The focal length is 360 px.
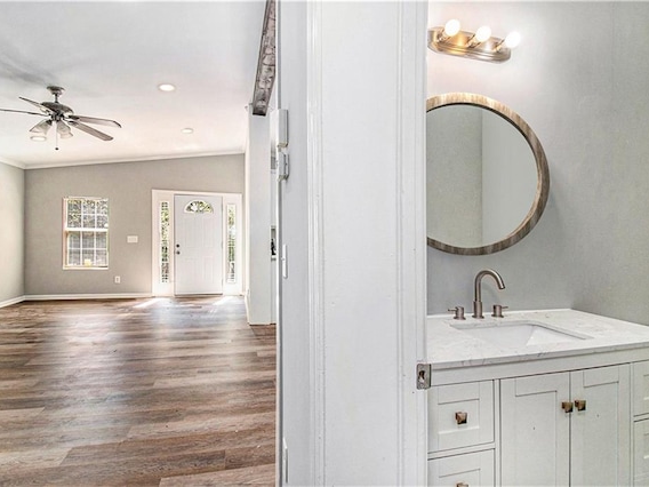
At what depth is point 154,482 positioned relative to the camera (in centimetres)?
160

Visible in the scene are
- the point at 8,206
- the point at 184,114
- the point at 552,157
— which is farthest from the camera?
the point at 8,206

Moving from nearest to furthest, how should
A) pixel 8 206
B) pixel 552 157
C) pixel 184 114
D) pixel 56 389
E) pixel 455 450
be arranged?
1. pixel 455 450
2. pixel 552 157
3. pixel 56 389
4. pixel 184 114
5. pixel 8 206

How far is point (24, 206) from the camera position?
653cm

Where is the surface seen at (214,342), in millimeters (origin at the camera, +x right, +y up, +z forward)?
(-1184, -1058, 3880)

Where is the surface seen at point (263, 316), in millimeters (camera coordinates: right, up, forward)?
(-795, -939, 4700)

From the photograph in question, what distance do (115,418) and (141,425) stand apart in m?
0.21

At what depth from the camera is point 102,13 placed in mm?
2550

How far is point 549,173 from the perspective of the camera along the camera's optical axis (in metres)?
1.72

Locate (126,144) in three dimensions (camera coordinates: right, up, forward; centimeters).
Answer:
(-330, 164, 600)

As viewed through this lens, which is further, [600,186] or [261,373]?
[261,373]

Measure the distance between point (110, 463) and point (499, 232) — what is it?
84.5 inches

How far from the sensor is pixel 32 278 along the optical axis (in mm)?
6618

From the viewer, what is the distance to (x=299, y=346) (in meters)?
0.92

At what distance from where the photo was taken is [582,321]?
5.12 feet

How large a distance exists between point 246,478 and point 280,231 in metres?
1.18

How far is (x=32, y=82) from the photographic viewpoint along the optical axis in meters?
3.54

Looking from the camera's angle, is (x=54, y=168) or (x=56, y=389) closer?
(x=56, y=389)

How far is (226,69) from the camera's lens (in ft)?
11.7

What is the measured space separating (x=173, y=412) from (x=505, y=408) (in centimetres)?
196

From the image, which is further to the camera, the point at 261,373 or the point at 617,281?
the point at 261,373

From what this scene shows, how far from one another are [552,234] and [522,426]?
983mm

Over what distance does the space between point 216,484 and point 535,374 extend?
4.54 feet
